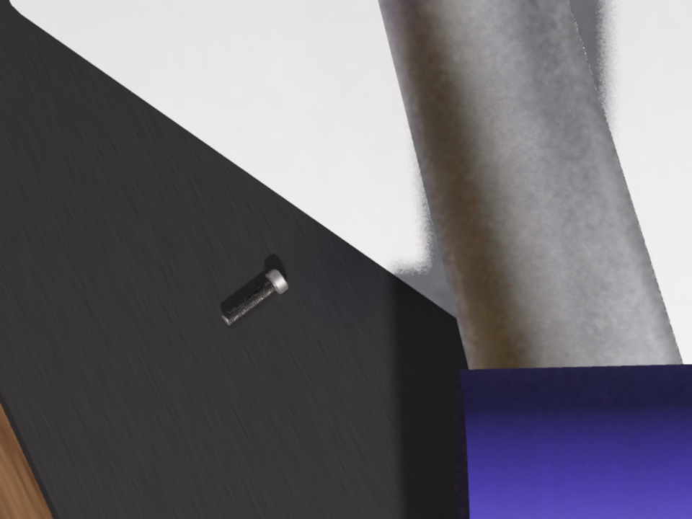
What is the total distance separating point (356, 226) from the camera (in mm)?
1135

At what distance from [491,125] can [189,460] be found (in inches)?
11.96

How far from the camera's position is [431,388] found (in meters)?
1.116

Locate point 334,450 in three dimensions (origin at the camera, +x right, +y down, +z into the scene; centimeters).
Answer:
(-0.4, 7.2, 110.9)

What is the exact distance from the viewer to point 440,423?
111.2cm

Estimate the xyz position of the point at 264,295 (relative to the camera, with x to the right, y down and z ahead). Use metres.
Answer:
(-0.031, 0.014, 1.121)

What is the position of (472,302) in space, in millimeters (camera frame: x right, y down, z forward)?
(35, 12, 818)

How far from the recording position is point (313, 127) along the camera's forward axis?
114.7 centimetres

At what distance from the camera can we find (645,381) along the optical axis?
0.767m

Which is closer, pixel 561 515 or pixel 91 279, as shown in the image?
pixel 561 515

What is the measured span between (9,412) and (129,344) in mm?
52

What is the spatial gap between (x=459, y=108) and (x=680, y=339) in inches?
11.52

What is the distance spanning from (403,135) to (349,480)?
5.50 inches

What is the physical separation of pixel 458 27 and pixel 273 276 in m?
0.263

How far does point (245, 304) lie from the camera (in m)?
1.119

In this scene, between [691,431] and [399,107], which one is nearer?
[691,431]

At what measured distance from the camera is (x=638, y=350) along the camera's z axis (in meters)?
0.786

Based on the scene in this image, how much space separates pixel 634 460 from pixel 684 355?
37.6 centimetres

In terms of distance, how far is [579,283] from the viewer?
31.48 inches

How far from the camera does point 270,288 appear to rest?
44.14 inches

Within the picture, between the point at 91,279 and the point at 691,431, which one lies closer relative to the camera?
the point at 691,431
